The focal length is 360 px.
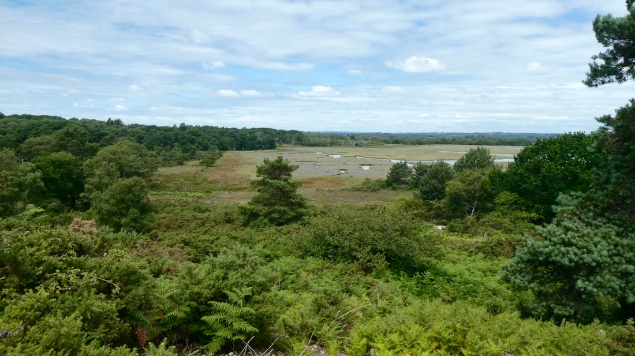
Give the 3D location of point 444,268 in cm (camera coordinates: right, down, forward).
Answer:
(477, 339, 1357)

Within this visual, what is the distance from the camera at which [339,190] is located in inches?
1930

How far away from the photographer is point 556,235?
762 cm

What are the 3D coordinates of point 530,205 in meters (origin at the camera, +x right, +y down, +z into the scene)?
(14.97, 1.94, 25.28)

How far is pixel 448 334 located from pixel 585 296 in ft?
13.7

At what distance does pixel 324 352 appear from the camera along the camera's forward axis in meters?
5.52

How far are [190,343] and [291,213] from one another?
20.3 m

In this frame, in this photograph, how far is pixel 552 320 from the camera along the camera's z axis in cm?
700

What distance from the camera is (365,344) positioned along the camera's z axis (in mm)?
5008

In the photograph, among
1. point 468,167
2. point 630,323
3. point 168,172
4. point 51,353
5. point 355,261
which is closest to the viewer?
point 51,353

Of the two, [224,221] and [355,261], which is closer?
[355,261]

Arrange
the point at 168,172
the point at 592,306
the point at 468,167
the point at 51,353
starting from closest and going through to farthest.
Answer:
1. the point at 51,353
2. the point at 592,306
3. the point at 468,167
4. the point at 168,172

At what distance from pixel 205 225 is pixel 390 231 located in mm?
15615

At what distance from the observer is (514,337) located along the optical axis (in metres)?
4.88

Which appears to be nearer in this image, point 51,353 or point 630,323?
point 51,353

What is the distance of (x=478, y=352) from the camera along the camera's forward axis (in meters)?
4.55

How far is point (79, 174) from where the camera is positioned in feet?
116

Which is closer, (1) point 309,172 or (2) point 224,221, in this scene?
(2) point 224,221

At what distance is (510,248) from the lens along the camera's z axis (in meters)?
16.9

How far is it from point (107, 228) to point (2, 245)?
2.08 m

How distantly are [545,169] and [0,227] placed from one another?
26.9 metres

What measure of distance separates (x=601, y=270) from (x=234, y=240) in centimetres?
1506

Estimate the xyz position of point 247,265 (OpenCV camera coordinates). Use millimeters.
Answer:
(-1224, 1544, 6340)
